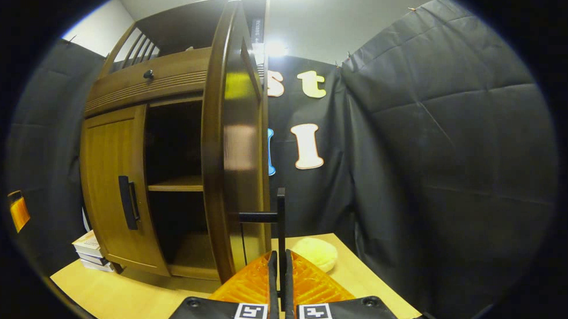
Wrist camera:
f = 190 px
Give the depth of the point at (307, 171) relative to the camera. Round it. About 110 cm
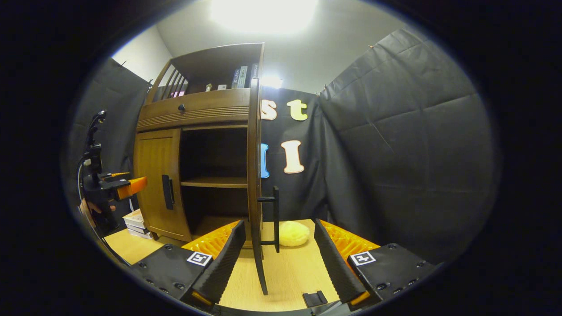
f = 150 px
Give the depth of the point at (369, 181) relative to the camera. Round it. About 73 cm
